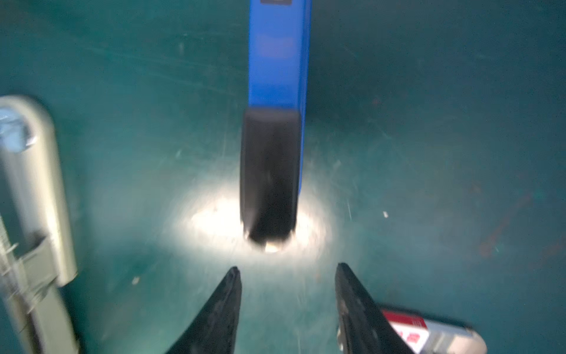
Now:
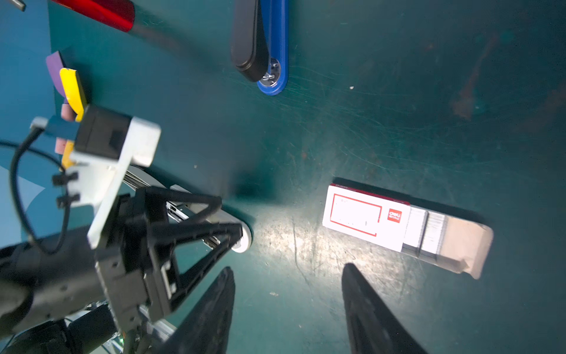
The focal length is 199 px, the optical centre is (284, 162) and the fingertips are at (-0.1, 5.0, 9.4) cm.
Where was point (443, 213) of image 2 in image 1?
[450, 329]
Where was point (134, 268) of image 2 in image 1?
out of view
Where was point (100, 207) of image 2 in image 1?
out of view
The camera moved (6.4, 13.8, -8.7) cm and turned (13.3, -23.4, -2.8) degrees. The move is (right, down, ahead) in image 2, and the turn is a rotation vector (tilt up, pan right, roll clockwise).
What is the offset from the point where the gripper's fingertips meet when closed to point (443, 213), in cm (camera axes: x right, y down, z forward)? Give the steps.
Same point in image 1: (450, 329)
Lens distortion: small
Without the rotation = (450, 329) rotated by (-13.3, 23.4, 2.8) degrees = (847, 713)
Parallax in y = 713 - 213 = 500 px
Pixels from centre = 713 - 162 = 551 px
Depth = (focal length * move down - pixels from centre * move ahead) / parallax = (199 * 13.8 - 551 * (-8.7)) / 500 = (2746.2 - (-4793.7)) / 500 = 7539.9 / 500 = 15.1 cm
Right of the camera ~ 12.1 cm
Down from the camera ~ 3.7 cm
From the fingertips = (right, down, depth) - fingertips = (12.1, 3.7, 15.1) - (-0.1, 5.0, 9.4) = (12.2, -1.3, 5.7) cm
Would closing now pinch that exact spot? no
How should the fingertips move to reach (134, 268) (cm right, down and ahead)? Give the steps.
Same point in image 1: out of view, so can't triangulate
Estimated depth ~ 14.3 cm
Right of the camera ~ -10.9 cm
Down from the camera ~ 7.2 cm
From the fingertips = (right, down, depth) - fingertips = (-10.9, 7.2, 14.3) - (-0.1, 5.0, 9.4) = (-10.8, 2.2, 4.9) cm
Would closing now pinch that exact spot? no
